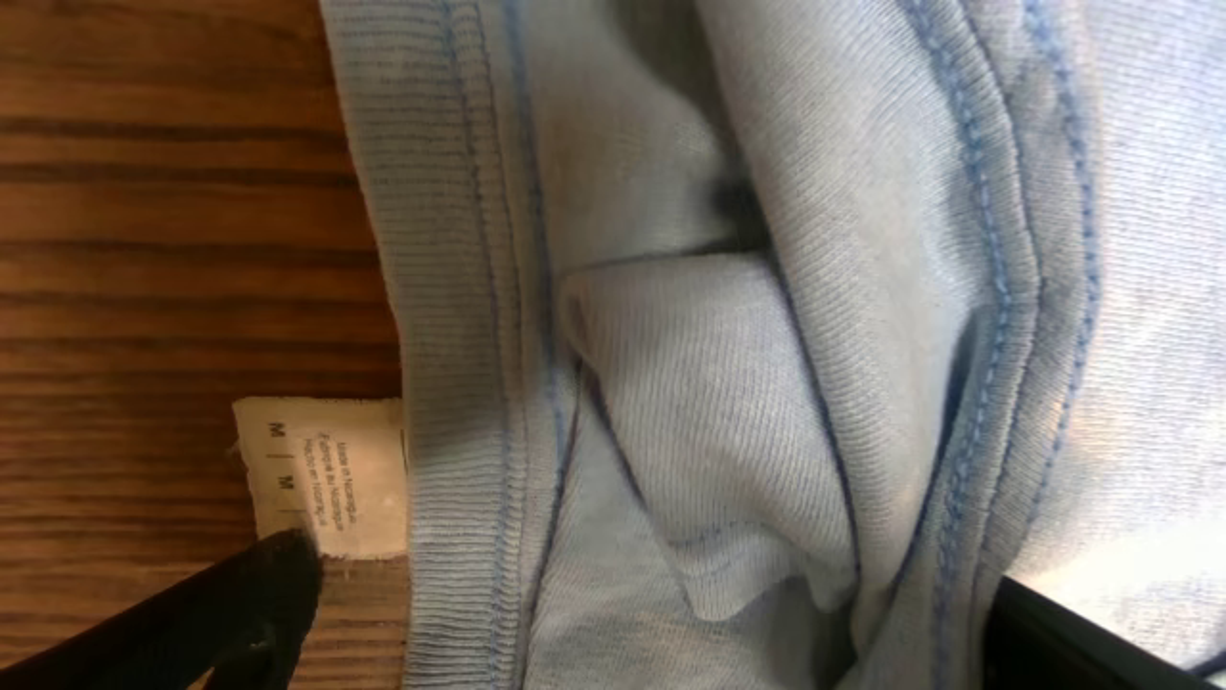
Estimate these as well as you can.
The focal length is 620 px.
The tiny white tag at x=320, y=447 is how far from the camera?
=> Around 3.5 inches.
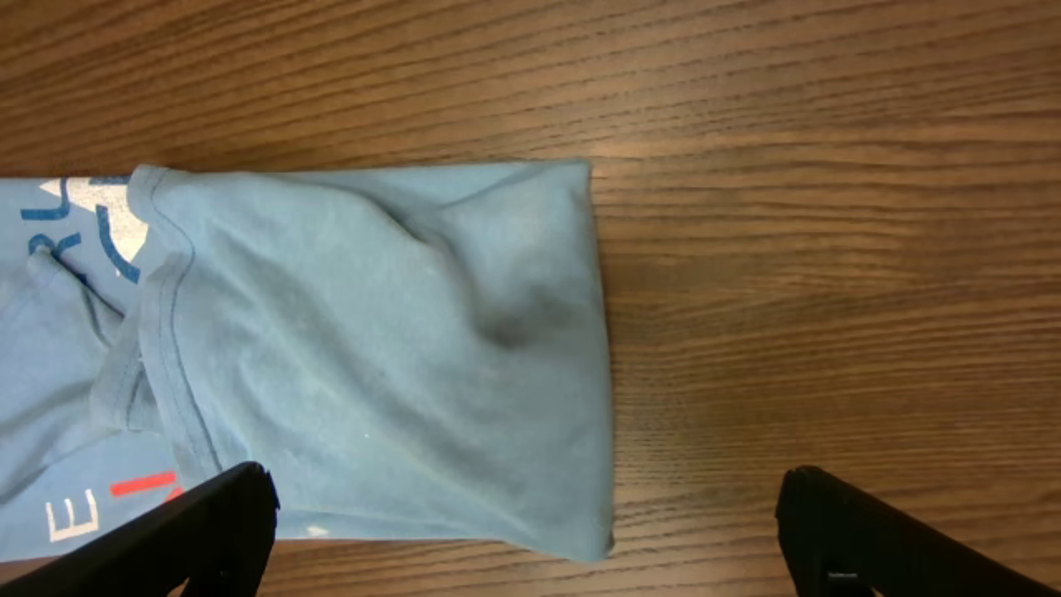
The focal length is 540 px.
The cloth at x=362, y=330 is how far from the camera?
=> Around 10.2 inches.
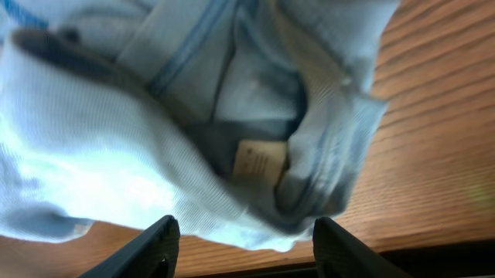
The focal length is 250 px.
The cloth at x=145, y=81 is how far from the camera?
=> Around 5.5 inches.
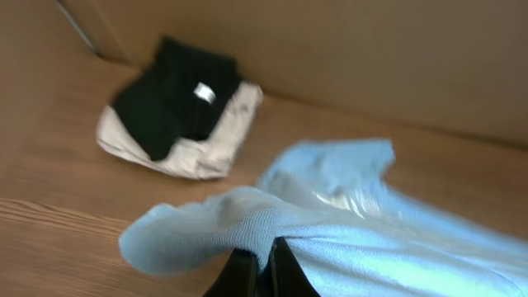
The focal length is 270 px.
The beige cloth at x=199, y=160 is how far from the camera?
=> Around 19.4 inches.
